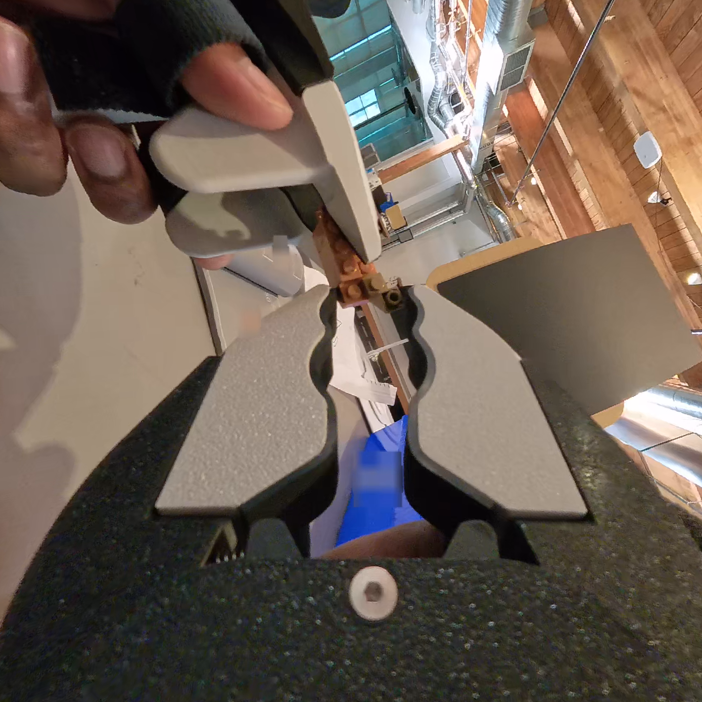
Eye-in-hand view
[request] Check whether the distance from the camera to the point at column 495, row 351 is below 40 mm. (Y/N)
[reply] N
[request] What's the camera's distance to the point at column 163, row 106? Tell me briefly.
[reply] 115 mm from the camera.
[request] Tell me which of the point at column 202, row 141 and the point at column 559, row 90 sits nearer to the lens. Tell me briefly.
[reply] It's the point at column 202, row 141.
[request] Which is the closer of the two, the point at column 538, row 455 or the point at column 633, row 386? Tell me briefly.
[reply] The point at column 538, row 455 is the nearer one.
